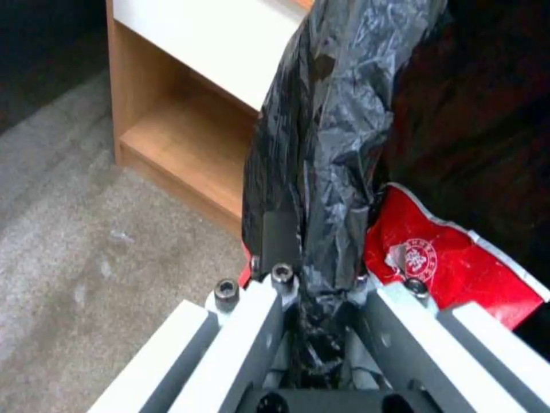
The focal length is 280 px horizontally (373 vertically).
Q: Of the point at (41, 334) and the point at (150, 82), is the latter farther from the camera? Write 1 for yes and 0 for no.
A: 1
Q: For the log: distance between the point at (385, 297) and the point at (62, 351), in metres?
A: 0.563 metres
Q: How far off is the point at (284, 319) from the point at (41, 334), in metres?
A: 0.555 metres
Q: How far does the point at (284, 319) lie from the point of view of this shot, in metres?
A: 0.089 metres
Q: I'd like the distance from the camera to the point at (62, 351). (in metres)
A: 0.459 metres
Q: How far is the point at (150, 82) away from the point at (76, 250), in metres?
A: 0.326 metres
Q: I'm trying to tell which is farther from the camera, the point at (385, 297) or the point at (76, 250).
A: The point at (76, 250)
